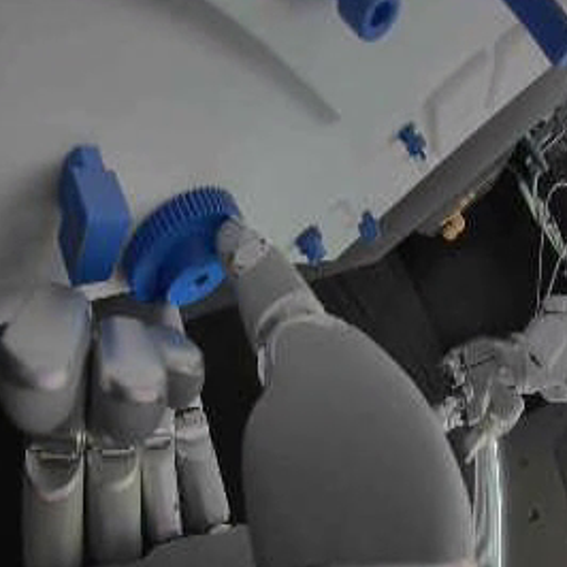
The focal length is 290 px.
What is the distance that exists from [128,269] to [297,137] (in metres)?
0.09

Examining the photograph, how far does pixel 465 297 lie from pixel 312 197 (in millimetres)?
2811

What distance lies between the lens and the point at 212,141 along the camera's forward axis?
10.2 centimetres

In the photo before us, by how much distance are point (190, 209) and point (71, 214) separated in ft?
0.17

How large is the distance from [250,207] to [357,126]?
70 millimetres

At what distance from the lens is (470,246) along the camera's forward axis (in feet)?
7.89

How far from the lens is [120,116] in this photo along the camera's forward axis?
0.07m

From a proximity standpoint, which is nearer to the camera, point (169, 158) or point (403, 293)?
point (169, 158)

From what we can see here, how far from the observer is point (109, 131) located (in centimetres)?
6.9

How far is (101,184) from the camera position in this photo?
64mm

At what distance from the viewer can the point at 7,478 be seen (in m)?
0.10

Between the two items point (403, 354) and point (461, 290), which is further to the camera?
point (461, 290)

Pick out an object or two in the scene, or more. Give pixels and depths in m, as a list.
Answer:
- gear (177, 241): 0.113 m
- small blue block (92, 207): 0.059 m

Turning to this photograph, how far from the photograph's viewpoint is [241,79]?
0.09 m

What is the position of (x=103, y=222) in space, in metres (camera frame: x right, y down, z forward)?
(-0.042, -0.013, 0.060)

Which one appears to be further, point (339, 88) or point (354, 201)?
point (354, 201)

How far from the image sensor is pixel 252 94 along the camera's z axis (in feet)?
0.31

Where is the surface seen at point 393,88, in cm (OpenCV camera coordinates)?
(6.0, -8.4, 14.2)
